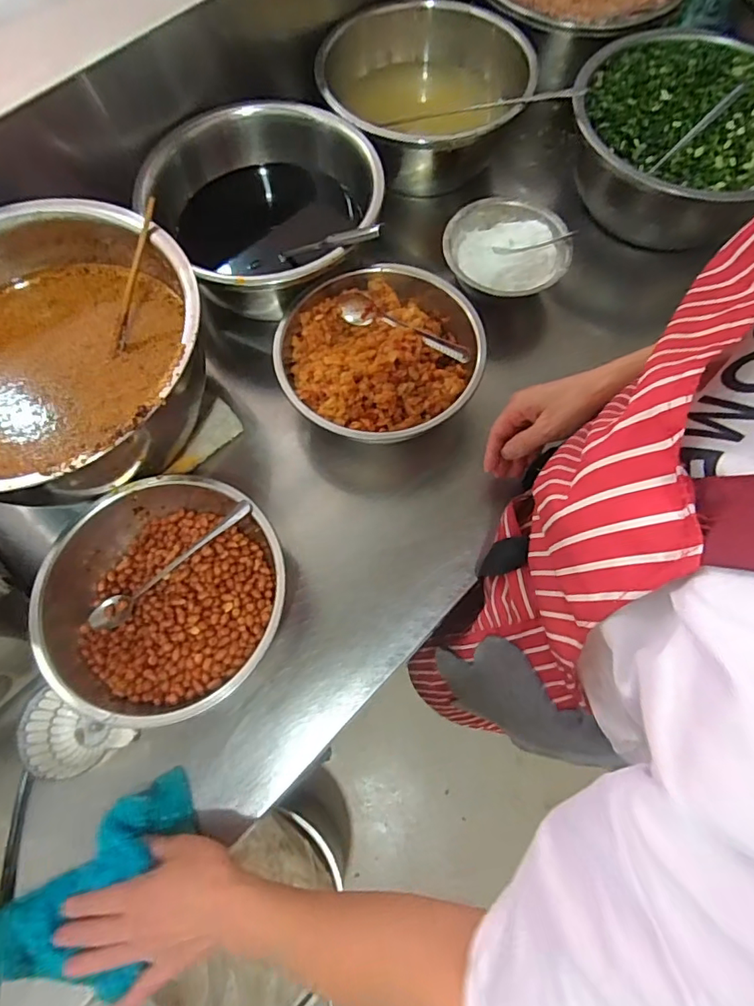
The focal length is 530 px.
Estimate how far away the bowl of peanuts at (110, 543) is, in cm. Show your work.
Endpoints: (29, 604), (285, 604)
Actual size ≈ 23.6 cm
Size in pixels = 285 − 29 = 256 px
Distance = focal length × actual size ÷ size in pixels = 530 × 23.6 ÷ 256 = 48.9 cm
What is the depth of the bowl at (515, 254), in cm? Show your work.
Endpoints: (441, 247), (573, 247)
Actual size ≈ 15.5 cm
Size in pixels = 573 − 441 = 132 px
Distance = focal length × actual size ÷ size in pixels = 530 × 15.5 ÷ 132 = 62.2 cm
